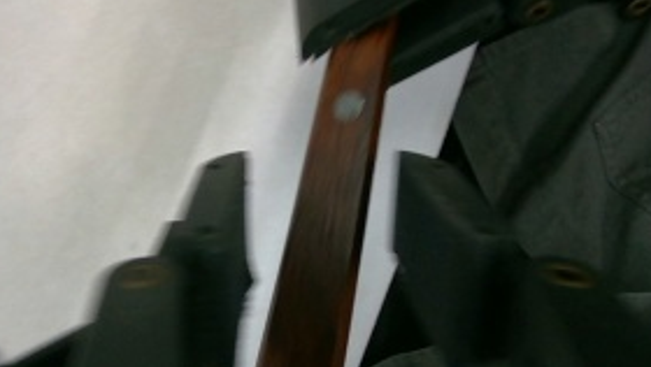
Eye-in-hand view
Operator: Can you tell how much farther the camera is from the reddish-brown wooden knife handle near (326, 240) than from pixel (161, 263)?
Options: 0.027 m | 0.064 m | 0.042 m | 0.097 m
Robot: 0.042 m
Operator: Can you tell how much farther the camera is from pixel (73, 117) than from pixel (347, 252)?
Options: 0.070 m | 0.041 m | 0.118 m
Robot: 0.041 m
Operator: Can you tell how much farther the camera is from pixel (473, 140) than from pixel (470, 275)?
Options: 0.094 m | 0.188 m
Robot: 0.188 m
Operator: Estimate the distance from the camera to pixel (377, 258).
Options: 0.857 m | 0.086 m | 0.398 m | 0.185 m
Robot: 0.185 m
Operator: How far off is pixel (284, 75) from whoever took this picture?
Options: 0.370 m | 0.171 m
Robot: 0.171 m
Operator: Estimate the real-world distance between pixel (377, 258) and the reddish-brown wooden knife handle near (326, 240).
Options: 0.047 m | 0.018 m | 0.077 m | 0.029 m
Robot: 0.077 m
